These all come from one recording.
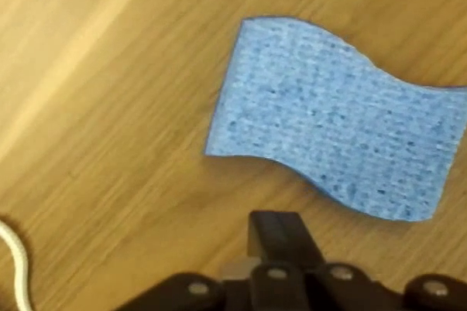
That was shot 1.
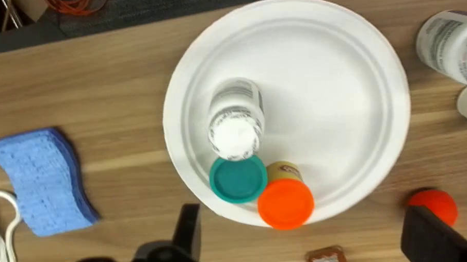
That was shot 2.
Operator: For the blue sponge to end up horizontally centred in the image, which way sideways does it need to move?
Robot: right
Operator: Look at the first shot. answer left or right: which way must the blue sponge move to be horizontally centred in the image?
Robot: left
